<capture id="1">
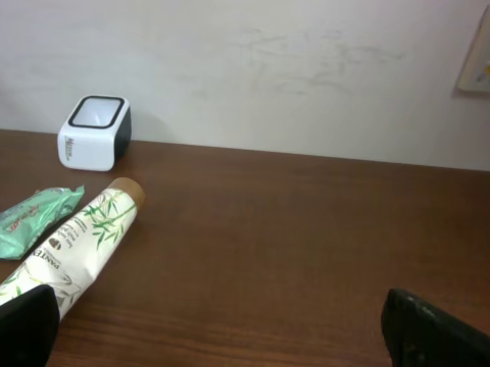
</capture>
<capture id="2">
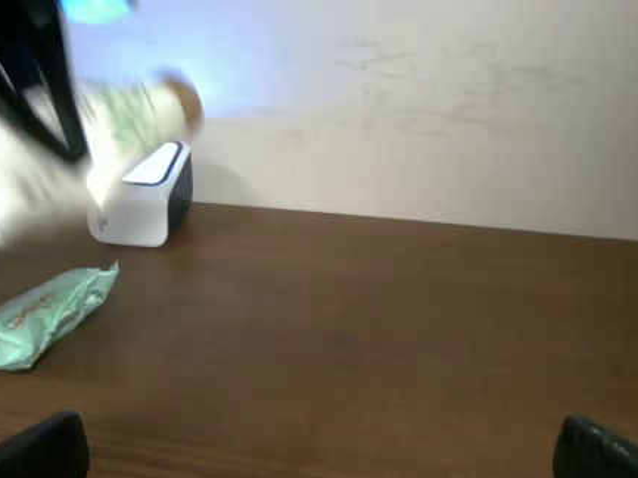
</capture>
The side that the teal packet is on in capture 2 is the left.
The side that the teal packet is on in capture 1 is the left.
